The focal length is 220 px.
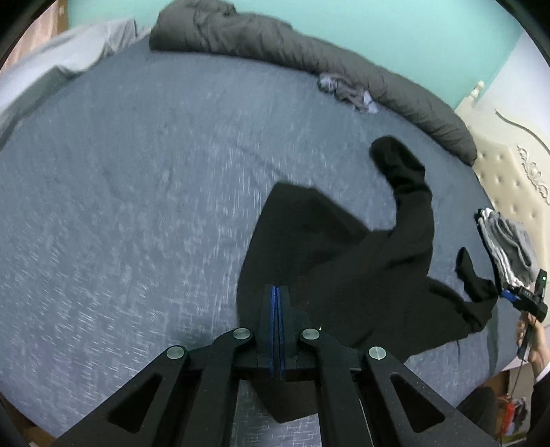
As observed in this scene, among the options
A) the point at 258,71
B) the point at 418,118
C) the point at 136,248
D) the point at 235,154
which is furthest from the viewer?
the point at 418,118

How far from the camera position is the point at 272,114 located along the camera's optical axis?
42.8cm

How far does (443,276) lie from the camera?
1.185 ft

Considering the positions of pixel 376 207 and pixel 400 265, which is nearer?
pixel 400 265

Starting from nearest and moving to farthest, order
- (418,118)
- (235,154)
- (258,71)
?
(235,154)
(258,71)
(418,118)

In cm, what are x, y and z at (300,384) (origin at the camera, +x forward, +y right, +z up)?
(17.1, 2.6, -16.0)

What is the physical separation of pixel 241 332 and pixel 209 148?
302 mm

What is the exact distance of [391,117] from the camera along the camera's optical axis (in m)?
0.727

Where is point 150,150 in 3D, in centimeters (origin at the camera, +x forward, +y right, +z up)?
(27.7, -19.0, 11.4)

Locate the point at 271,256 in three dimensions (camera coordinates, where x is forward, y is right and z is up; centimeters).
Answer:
(24.1, -0.4, -3.7)

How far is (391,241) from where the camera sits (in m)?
0.291

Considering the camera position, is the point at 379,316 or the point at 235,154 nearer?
the point at 379,316

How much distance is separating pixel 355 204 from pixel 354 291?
0.569 feet

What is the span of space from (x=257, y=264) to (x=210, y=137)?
229 millimetres

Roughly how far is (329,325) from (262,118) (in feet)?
1.274

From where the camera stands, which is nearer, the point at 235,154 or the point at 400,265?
the point at 400,265

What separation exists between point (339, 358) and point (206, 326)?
166mm

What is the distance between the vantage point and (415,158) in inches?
17.97

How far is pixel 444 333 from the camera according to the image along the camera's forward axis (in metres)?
0.264

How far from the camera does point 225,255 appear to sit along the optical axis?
236mm

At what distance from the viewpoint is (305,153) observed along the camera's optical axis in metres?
0.384

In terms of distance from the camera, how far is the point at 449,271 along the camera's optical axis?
0.376m

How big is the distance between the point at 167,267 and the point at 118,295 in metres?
0.064
